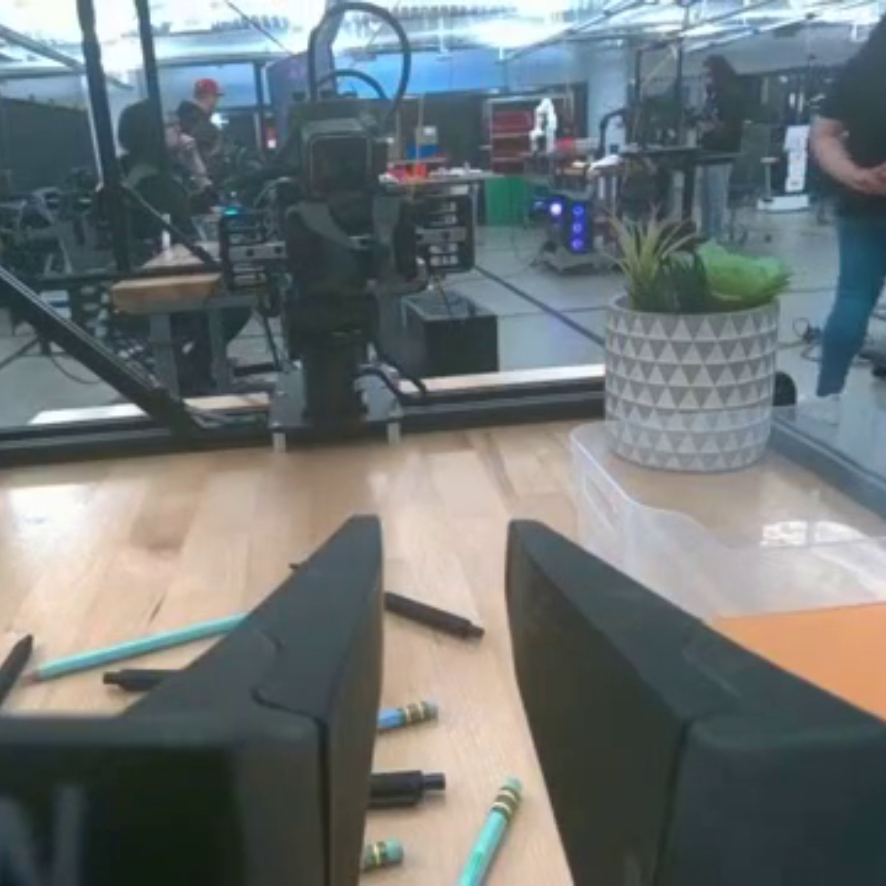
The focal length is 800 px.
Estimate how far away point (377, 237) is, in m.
0.549
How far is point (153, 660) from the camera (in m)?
0.435
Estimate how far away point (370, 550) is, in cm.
9.5
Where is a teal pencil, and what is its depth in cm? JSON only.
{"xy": [89, 660], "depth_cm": 43.3}
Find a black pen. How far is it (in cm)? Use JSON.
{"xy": [8, 675], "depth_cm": 42.3}
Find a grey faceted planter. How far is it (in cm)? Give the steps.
Location: (692, 365)
Opposite edges: (607, 381), (771, 389)
Apparent size = √((771 - 607)² + (389 - 381)²) = 164 px
Real size ≈ 12.6 cm
Distance = focal length × real size / apparent size = 800 × 12.6 / 164 = 61.5 cm
